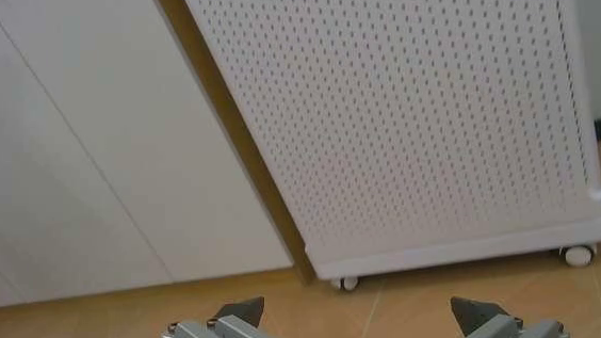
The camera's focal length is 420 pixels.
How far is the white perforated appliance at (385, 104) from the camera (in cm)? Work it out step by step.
True size ≈ 54.5 cm
Endpoints: (244, 119), (584, 84)
Apparent size = sqrt((584 - 244)^2 + (119 - 84)^2) = 342 px
Depth = focal length * true size / apparent size = 420 * 54.5 / 342 = 66.9 cm
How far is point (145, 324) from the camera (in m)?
1.109
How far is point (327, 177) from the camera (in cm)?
77.7
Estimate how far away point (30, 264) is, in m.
1.317
